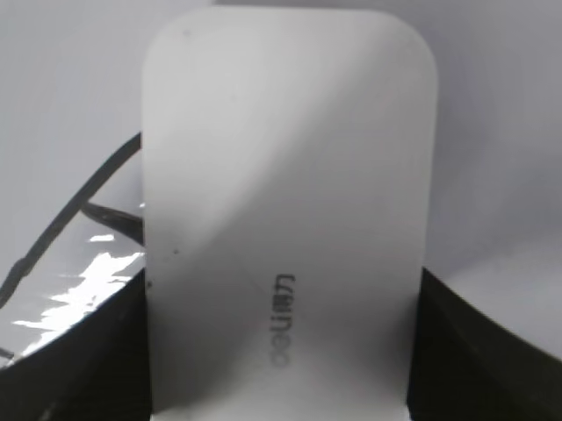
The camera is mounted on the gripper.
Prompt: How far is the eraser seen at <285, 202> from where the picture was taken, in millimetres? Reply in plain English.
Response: Around 88 mm.

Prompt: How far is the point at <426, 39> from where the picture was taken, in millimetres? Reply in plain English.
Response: Around 126 mm.

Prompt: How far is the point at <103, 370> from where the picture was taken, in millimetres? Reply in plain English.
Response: Around 71 mm.

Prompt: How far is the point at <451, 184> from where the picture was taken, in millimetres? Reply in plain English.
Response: Around 136 mm.

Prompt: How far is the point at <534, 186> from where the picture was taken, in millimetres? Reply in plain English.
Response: Around 137 mm.

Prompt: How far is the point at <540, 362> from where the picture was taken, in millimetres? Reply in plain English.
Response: Around 71 mm.

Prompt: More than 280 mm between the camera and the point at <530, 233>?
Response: No

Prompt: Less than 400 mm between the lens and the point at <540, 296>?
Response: Yes

